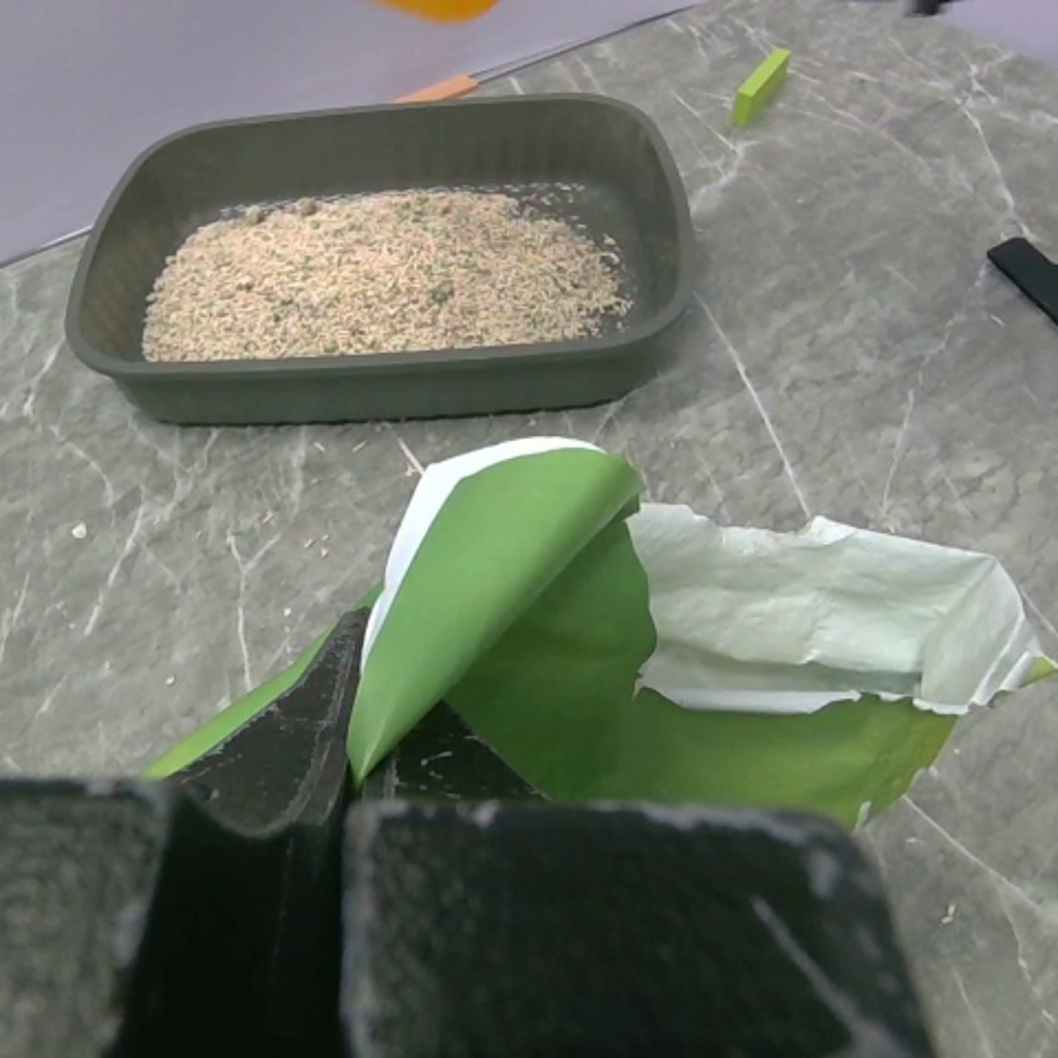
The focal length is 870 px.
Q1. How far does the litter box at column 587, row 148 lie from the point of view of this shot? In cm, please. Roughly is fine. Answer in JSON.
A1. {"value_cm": 59}

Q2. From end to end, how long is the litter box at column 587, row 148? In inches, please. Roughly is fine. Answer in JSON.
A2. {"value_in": 14}

